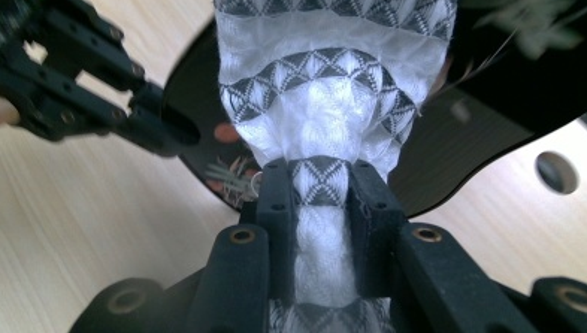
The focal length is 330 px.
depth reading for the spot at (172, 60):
323 millimetres.
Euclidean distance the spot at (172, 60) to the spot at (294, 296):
306 millimetres.
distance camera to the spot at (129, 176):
276 millimetres.
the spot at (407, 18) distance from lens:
88 millimetres.
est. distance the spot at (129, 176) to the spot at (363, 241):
257 millimetres.
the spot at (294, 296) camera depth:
79 millimetres.
